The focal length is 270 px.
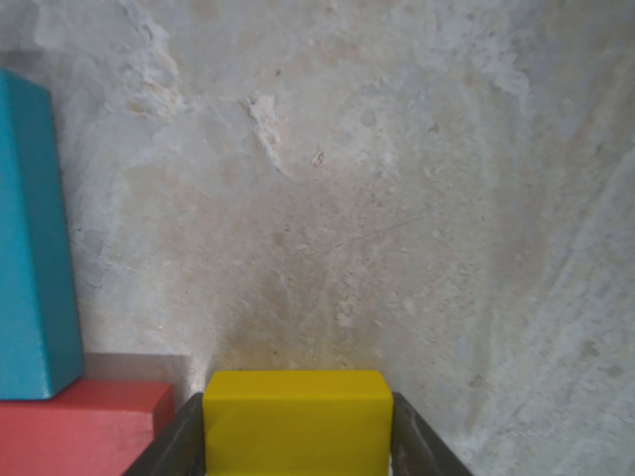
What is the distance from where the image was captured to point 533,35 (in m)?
0.094

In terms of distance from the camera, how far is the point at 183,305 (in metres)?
0.090

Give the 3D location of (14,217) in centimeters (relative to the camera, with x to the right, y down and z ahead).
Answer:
(-8.8, -0.6, 7.0)

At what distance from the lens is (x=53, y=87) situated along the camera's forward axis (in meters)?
0.081

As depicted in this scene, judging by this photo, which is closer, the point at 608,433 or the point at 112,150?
the point at 112,150

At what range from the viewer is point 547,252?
0.101 m

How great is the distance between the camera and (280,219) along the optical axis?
0.091 metres

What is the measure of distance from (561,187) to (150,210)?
0.140 metres

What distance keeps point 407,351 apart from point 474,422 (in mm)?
39

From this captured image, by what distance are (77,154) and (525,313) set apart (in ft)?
0.537

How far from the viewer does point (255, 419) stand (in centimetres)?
7.7

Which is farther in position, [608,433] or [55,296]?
[608,433]

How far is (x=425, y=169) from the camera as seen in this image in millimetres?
94

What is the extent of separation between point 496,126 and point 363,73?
0.047 metres

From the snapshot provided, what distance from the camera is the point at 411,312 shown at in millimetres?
98

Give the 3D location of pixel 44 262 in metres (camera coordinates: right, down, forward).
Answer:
(-0.085, 0.007, 0.076)

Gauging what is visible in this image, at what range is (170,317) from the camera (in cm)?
9.0

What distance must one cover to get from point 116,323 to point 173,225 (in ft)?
0.130

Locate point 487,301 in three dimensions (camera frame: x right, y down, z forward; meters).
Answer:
(0.061, 0.022, 0.100)

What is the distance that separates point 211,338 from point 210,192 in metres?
0.048
